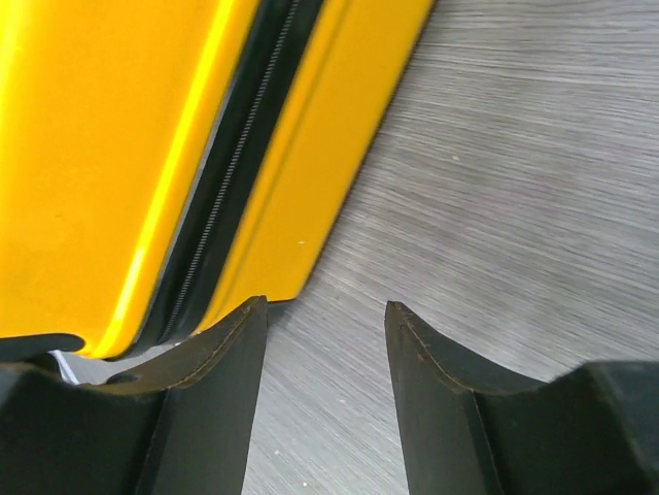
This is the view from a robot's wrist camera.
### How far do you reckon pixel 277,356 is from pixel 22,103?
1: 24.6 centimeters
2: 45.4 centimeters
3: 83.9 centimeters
1

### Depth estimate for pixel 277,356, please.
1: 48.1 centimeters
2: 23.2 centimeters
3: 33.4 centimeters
3

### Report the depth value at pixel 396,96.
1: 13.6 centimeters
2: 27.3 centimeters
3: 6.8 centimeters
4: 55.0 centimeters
2

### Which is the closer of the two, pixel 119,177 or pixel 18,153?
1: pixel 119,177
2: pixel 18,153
2

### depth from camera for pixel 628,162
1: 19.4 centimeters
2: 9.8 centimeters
1

